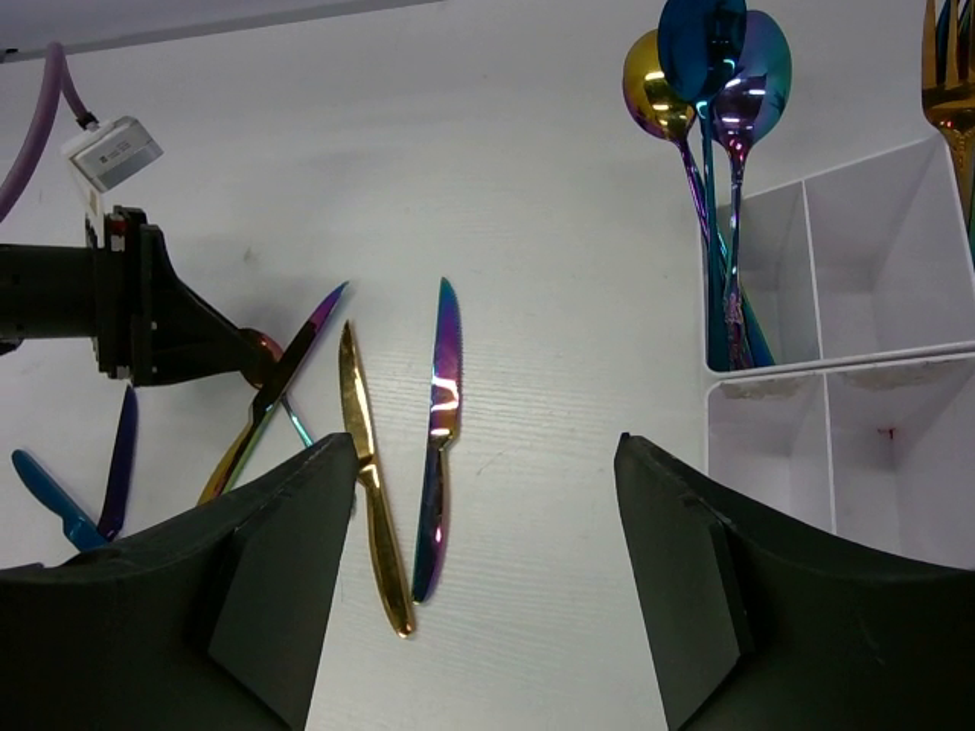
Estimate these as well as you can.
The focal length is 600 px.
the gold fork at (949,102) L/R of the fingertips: right
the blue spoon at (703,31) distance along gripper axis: 196 mm
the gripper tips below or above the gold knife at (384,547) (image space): above
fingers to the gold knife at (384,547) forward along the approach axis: 76 mm
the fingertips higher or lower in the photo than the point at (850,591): higher
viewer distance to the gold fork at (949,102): 234 mm
